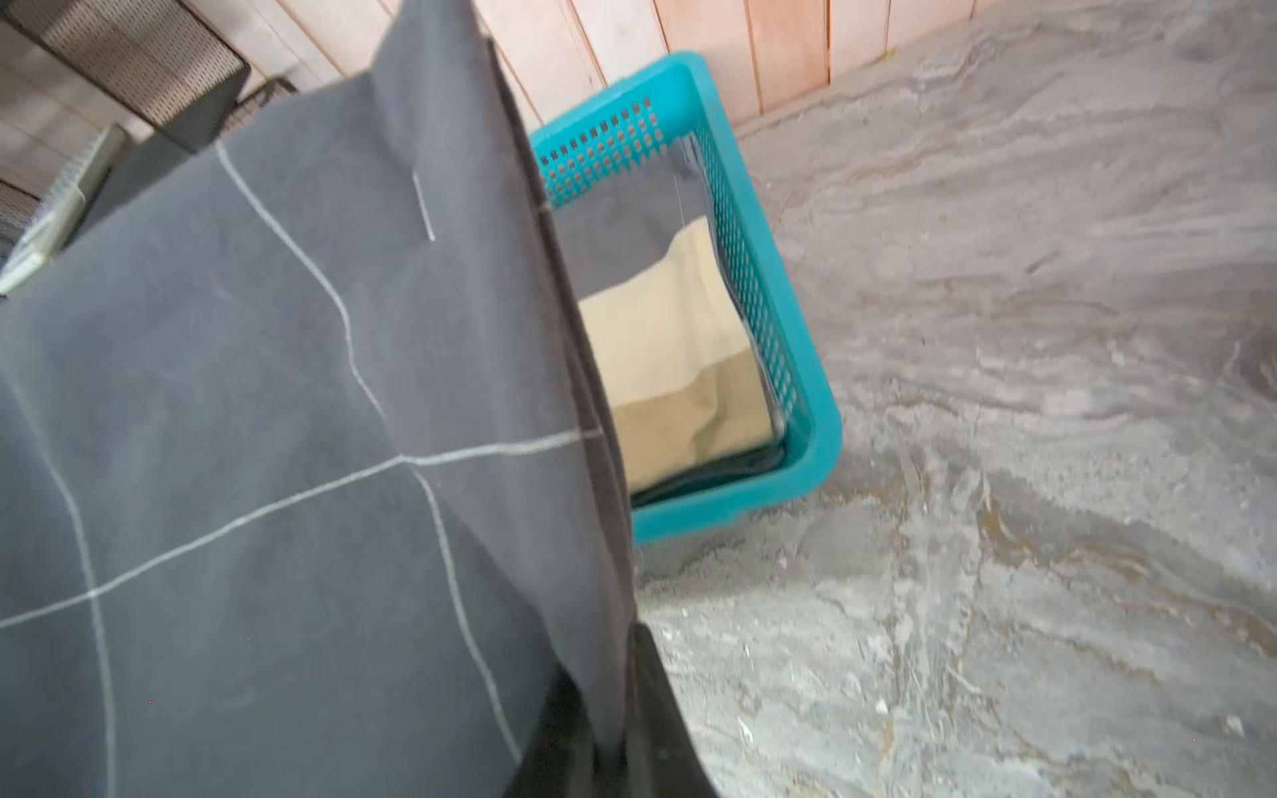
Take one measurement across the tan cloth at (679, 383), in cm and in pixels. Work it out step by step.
True size ≈ 15.6 cm
Edge pixels: (645, 269), (704, 463)
Size in the image = √((704 − 645)² + (463 − 269)²) = 203 px
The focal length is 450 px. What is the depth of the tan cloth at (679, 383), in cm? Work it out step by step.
Distance from the camera = focal length × true size / size in the image = 450 × 15.6 / 203 = 34.6 cm
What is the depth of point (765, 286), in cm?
27.0
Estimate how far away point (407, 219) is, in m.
0.101
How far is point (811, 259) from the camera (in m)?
0.372
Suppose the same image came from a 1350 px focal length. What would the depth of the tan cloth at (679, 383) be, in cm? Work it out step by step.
Distance from the camera = focal length × true size / size in the image = 1350 × 15.6 / 203 = 103.7 cm
